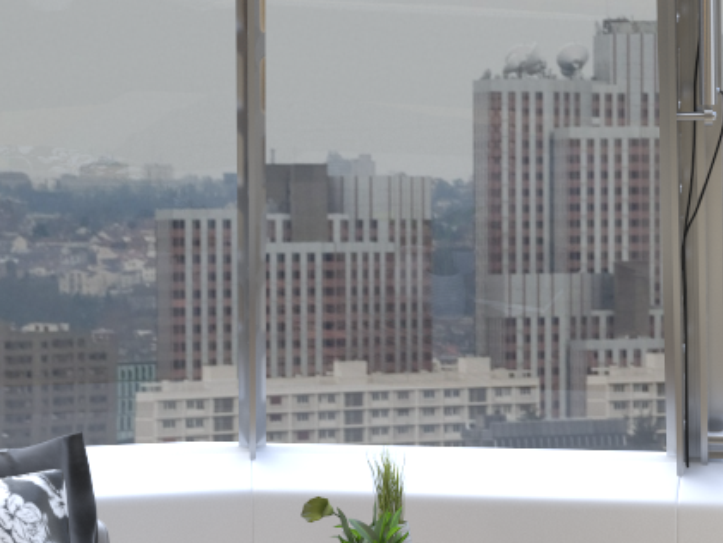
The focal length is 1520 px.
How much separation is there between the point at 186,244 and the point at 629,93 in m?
1.76

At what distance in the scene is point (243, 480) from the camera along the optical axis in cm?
567

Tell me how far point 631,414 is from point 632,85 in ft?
4.12

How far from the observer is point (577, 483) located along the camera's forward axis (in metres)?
5.40

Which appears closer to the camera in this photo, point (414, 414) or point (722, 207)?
point (722, 207)

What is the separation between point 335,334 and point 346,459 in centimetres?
49

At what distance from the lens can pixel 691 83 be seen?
526 cm

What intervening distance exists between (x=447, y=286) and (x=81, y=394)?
57.5 inches

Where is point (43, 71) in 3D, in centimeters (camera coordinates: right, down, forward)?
(-113, -71, 549)

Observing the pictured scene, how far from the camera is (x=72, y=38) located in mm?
5490

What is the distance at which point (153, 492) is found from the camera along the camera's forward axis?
5.52m

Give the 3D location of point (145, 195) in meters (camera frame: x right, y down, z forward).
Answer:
(-0.80, -0.28, 5.73)

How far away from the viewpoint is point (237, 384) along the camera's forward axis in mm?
6062

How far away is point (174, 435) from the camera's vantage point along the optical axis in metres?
6.05

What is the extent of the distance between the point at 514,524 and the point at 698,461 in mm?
739

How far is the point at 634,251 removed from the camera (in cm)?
552

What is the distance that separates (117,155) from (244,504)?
1361 mm

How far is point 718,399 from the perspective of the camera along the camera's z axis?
5.56 metres

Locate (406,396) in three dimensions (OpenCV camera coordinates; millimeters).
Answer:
(175, 485, 5923)

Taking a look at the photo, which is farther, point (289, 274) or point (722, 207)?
point (289, 274)
